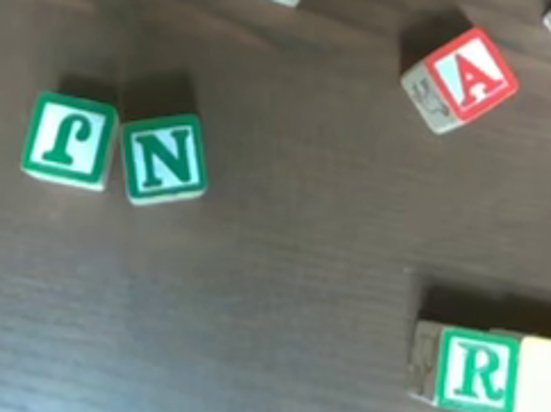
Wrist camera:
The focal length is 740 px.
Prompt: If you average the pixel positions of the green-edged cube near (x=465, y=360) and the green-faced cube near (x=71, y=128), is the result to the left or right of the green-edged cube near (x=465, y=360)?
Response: left

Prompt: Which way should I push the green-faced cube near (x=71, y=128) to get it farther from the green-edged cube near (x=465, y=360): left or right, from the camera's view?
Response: left

